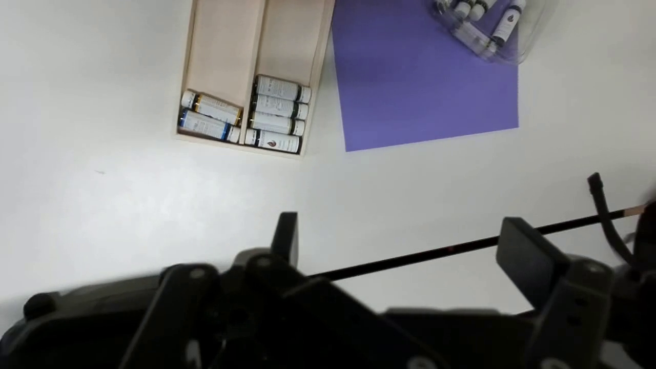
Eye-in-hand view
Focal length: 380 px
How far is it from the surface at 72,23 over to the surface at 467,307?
75cm
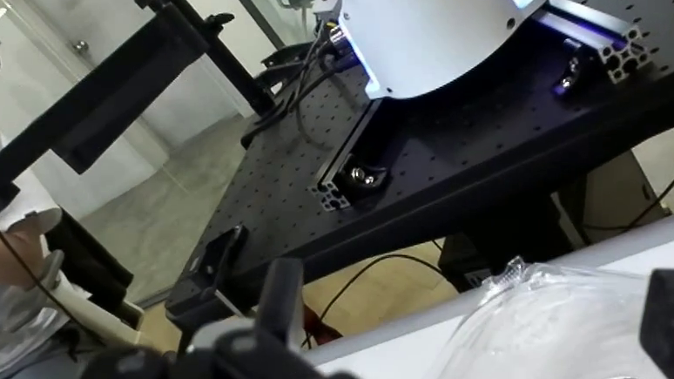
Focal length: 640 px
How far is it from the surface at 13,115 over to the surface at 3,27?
58cm
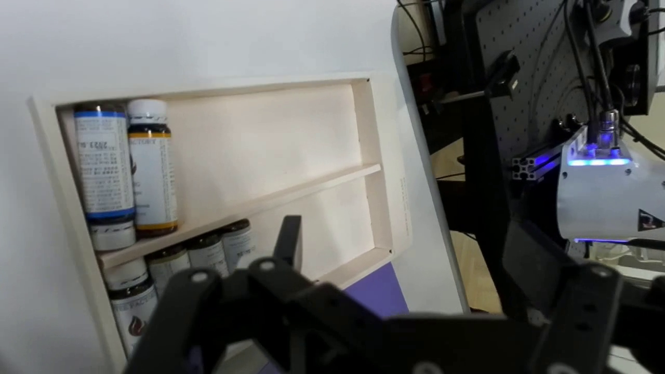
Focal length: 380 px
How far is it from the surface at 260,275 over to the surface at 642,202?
62cm
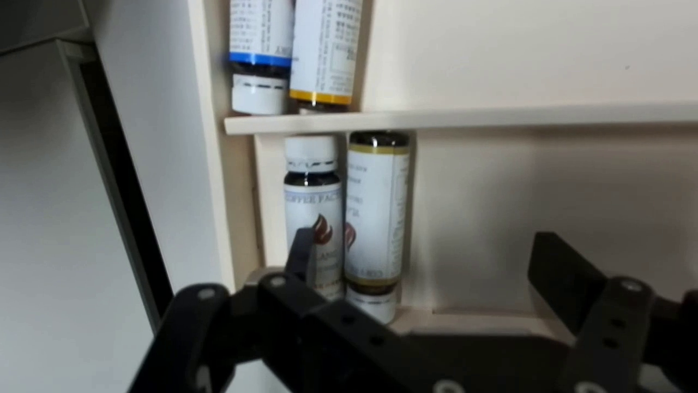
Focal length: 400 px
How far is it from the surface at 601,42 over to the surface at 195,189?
18cm
